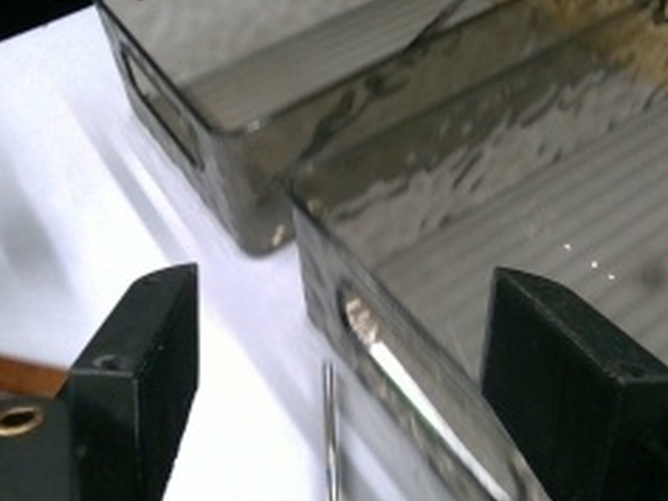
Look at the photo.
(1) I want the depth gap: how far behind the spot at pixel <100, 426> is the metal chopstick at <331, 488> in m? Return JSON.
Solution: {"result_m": 0.146}
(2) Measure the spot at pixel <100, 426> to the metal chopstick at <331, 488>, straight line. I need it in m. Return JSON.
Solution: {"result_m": 0.162}
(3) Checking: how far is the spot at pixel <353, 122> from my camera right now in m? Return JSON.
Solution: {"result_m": 0.260}
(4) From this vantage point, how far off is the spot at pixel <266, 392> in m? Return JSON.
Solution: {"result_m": 0.240}
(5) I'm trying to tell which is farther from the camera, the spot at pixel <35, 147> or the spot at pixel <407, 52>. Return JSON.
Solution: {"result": "spot at pixel <35, 147>"}
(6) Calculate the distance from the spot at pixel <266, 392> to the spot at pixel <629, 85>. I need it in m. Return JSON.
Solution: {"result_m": 0.228}
